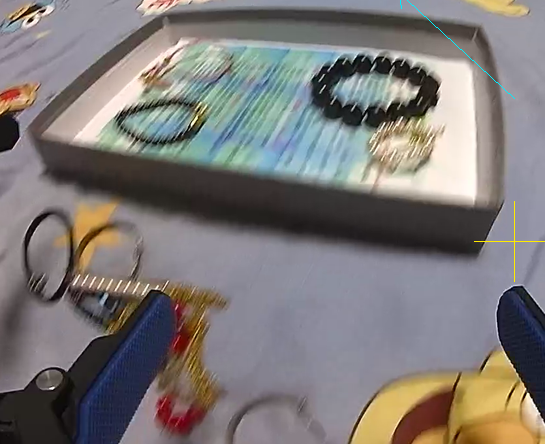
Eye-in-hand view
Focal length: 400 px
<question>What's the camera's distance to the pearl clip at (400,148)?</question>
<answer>224 millimetres</answer>
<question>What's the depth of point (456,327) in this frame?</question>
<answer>154 millimetres</answer>
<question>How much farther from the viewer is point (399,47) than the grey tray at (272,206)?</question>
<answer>92 millimetres</answer>
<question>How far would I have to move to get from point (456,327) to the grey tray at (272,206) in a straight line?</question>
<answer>102 millimetres</answer>
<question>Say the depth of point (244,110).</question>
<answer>272 millimetres</answer>
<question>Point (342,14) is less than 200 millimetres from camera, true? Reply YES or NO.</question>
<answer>NO</answer>
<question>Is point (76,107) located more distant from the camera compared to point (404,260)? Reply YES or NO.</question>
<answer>YES</answer>
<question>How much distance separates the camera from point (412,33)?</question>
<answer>276 millimetres</answer>
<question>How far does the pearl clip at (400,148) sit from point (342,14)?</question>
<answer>141 millimetres</answer>
